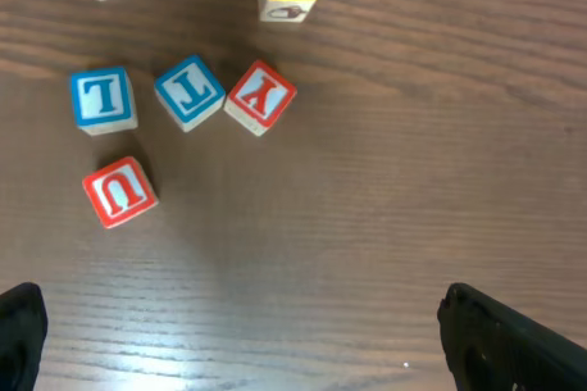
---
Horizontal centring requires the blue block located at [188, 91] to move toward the right.
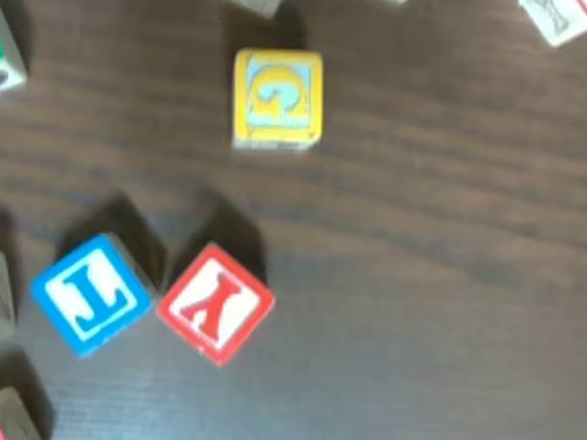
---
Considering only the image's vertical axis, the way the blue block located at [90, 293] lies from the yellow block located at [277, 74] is down.
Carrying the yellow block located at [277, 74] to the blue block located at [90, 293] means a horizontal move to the left in the frame.
